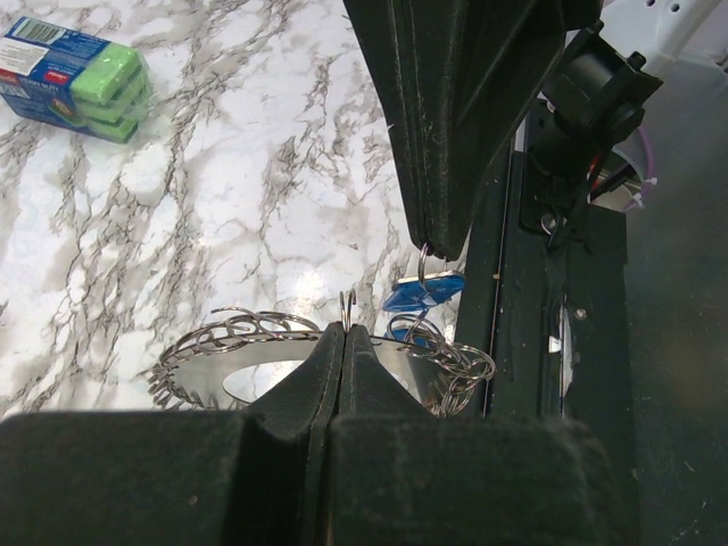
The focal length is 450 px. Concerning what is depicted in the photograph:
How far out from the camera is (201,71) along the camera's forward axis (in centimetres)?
52.1

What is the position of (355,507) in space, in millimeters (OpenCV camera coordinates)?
(-1, 15, 29)

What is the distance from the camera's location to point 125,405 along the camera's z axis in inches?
13.51

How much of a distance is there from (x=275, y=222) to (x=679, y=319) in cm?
40.2

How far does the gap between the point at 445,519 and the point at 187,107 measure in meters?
0.547

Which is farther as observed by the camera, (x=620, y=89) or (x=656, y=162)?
(x=656, y=162)

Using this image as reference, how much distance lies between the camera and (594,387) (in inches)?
15.15

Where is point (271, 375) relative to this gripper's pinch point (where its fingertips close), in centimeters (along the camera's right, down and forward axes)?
(-7.2, 6.1, 21.6)

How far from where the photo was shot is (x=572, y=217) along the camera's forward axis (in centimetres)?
46.0

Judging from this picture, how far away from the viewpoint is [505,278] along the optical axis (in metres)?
0.432

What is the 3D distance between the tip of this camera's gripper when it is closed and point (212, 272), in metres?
0.288

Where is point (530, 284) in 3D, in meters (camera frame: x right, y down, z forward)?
(0.158, 0.006, 0.430)

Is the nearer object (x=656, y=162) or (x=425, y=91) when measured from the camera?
(x=425, y=91)

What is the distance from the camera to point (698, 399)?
38.9cm

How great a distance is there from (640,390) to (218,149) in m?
0.469

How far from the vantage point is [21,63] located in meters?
0.411

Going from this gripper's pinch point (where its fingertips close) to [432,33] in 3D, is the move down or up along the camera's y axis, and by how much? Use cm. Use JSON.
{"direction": "up", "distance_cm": 7.5}

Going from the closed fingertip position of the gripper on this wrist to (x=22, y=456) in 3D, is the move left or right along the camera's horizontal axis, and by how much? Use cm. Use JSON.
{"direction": "left", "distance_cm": 1.8}

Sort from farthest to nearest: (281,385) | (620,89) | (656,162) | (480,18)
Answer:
(656,162) > (620,89) > (480,18) > (281,385)

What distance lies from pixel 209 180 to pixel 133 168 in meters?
0.078

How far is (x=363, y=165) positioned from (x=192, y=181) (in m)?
0.176

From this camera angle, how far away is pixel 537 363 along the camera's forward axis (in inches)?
15.48

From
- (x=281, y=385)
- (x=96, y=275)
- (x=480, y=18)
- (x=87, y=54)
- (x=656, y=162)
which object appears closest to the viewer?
(x=281, y=385)

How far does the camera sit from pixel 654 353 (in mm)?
406

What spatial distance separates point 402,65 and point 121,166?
0.430 m

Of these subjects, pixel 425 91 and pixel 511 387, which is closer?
pixel 425 91

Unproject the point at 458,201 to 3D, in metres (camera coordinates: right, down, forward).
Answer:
(0.025, -0.021, 0.123)
